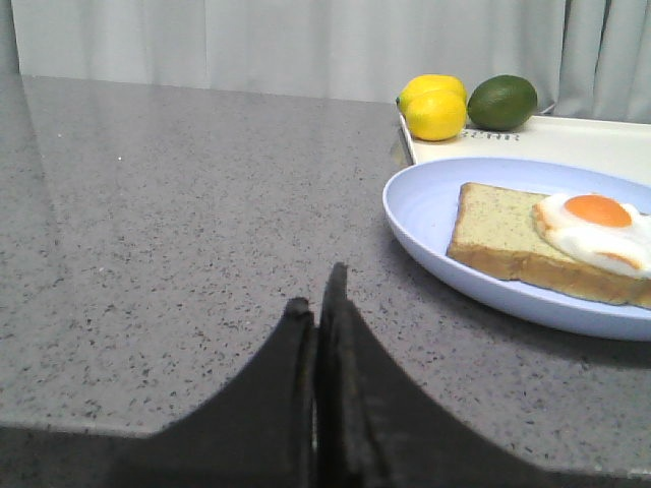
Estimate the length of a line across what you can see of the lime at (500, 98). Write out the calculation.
True size ≈ 6.6 cm
Endpoints: (493, 77), (510, 128)
Size in the image = √((510 - 493)² + (128 - 77)²) = 54 px
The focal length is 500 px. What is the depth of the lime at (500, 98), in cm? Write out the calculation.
Distance = focal length · true size / size in the image = 500 · 6.6 / 54 = 61.1 cm
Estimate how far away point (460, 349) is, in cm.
24.2
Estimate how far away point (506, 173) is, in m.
0.422
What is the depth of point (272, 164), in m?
0.474
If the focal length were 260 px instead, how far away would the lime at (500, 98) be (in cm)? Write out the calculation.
Distance = focal length · true size / size in the image = 260 · 6.6 / 54 = 31.8 cm
